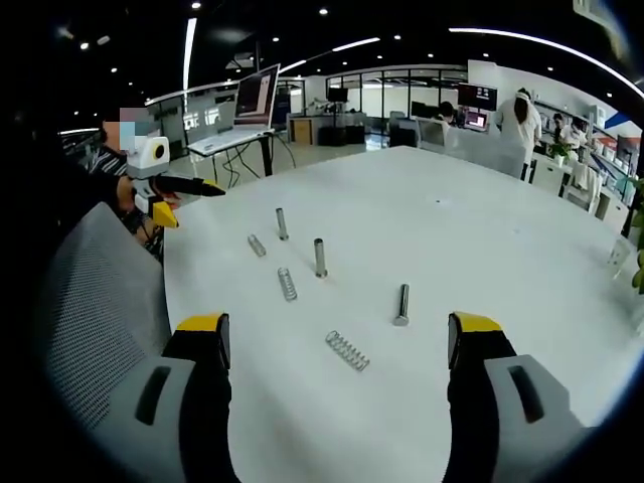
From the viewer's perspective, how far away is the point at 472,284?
27.6 cm

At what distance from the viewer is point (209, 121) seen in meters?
4.776

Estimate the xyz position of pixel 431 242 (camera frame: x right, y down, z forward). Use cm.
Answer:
(19.8, 1.8, 38.7)

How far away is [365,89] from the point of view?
5032 mm

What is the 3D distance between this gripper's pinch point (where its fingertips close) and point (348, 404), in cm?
10.2

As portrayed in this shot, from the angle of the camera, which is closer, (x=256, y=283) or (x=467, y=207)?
(x=256, y=283)

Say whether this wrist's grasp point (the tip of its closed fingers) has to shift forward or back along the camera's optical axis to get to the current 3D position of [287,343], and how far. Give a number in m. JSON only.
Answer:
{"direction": "forward", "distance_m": 0.089}

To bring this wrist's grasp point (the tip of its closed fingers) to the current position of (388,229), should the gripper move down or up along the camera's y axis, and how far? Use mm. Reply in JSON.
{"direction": "up", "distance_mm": 68}

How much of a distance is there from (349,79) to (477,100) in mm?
3833

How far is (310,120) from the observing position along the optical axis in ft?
14.344

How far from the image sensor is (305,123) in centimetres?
449.1

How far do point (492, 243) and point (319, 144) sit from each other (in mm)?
4728

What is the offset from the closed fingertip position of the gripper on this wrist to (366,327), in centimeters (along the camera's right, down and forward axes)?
(3.9, 5.0, 10.7)

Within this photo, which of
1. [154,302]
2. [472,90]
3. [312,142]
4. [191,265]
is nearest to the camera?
[154,302]

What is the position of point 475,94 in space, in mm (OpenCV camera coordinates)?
(2739, -2620, 2684)

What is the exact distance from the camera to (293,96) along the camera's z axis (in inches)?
211.29

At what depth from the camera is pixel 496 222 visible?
0.453 meters

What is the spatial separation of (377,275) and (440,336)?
0.441 feet

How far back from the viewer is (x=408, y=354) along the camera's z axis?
0.194m

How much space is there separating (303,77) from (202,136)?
3.450m

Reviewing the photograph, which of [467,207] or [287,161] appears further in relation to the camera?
[287,161]

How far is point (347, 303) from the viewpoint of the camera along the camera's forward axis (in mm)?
268

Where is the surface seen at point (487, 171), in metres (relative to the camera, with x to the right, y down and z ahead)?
(0.853, -0.332, 0.897)

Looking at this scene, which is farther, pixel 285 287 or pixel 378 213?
pixel 378 213

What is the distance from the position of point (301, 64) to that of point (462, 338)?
7.033 metres

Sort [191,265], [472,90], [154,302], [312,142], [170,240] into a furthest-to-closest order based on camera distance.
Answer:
[312,142] > [472,90] > [170,240] > [191,265] > [154,302]

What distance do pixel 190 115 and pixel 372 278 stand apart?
6.774 m
